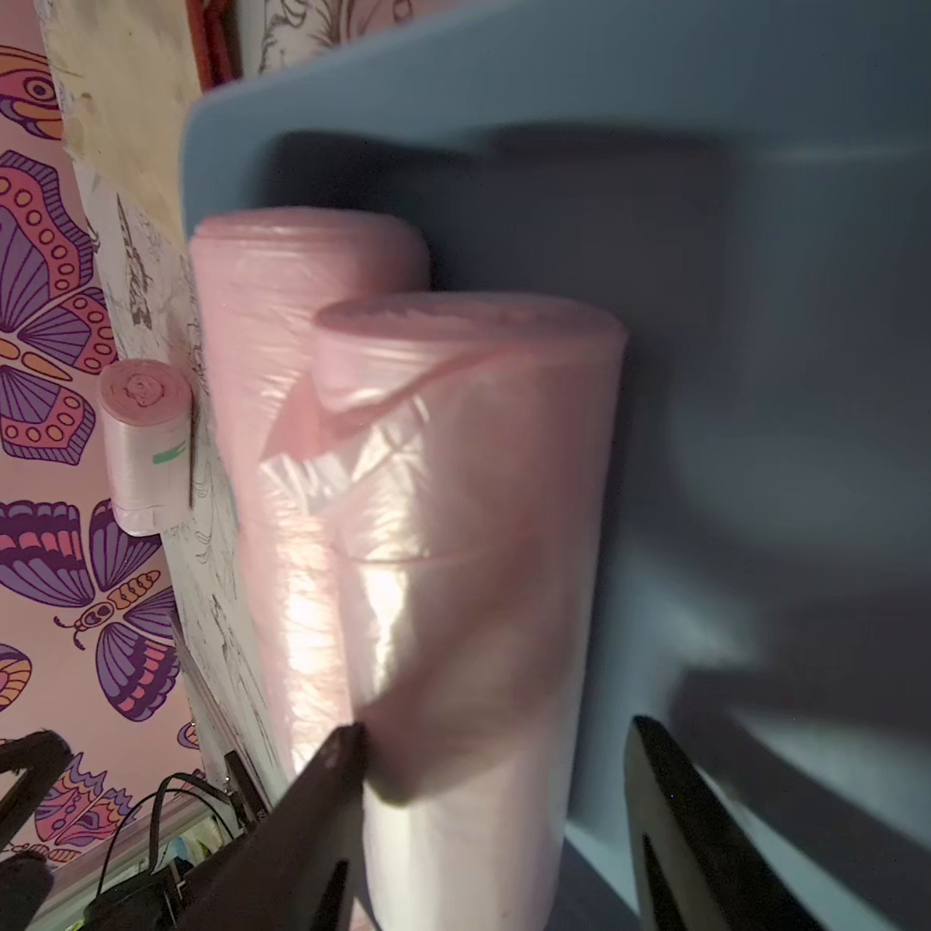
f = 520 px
- the roll at pixel (143, 389) sideways distance from gripper: 206mm to the left.
- camera depth of the roll at pixel (143, 389): 302mm.
